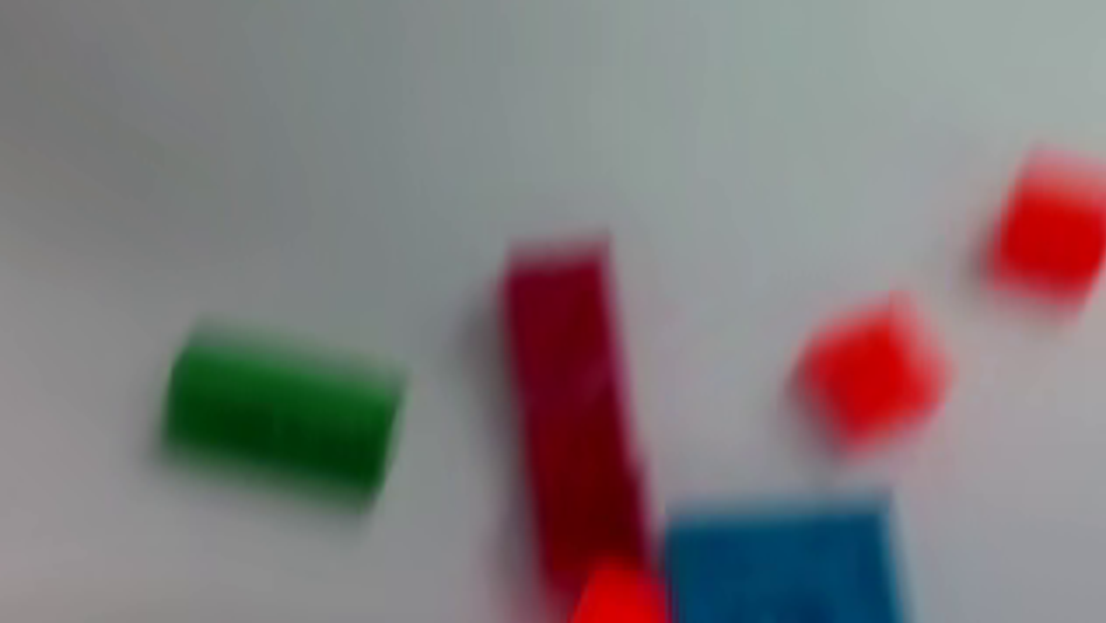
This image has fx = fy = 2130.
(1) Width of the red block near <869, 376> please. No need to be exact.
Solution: approximately 2 cm
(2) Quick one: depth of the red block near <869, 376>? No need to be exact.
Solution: approximately 30 cm
